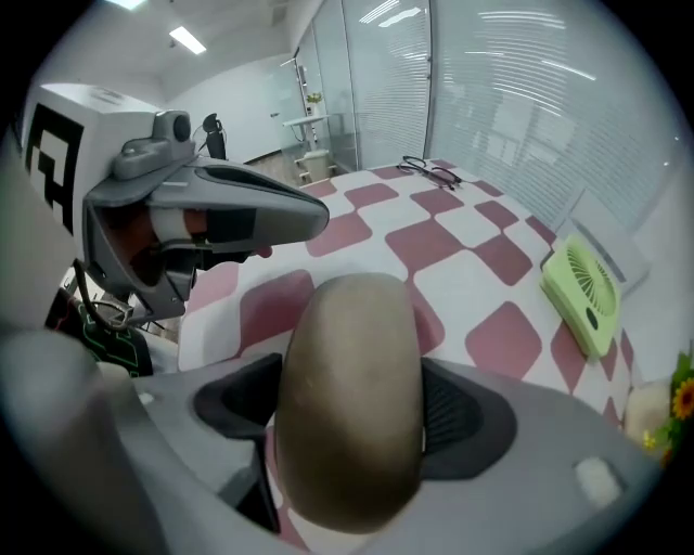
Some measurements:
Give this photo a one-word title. Grasp
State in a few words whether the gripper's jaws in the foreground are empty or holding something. Holding something
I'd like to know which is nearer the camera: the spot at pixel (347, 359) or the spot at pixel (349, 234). The spot at pixel (347, 359).
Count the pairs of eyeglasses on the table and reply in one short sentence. There is one pair of eyeglasses on the table.
